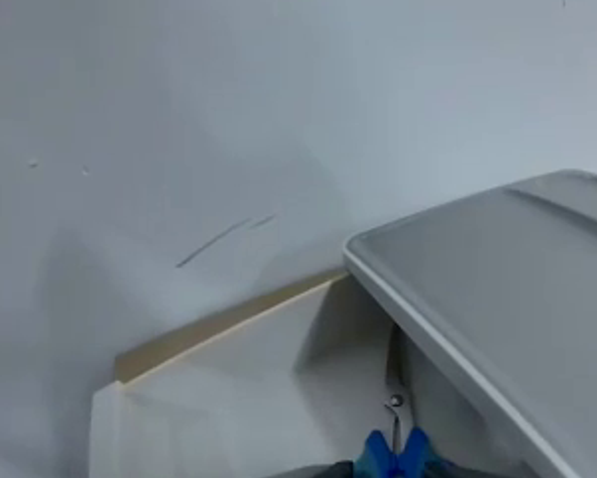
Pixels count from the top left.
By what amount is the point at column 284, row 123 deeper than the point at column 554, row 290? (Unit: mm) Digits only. 152
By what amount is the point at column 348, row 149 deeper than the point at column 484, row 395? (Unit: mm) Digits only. 194
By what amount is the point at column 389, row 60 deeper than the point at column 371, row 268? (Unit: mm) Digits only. 98
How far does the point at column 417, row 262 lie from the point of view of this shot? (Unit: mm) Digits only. 137
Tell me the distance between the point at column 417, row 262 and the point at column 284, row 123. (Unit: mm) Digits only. 166
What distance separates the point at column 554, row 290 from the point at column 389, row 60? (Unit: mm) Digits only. 226
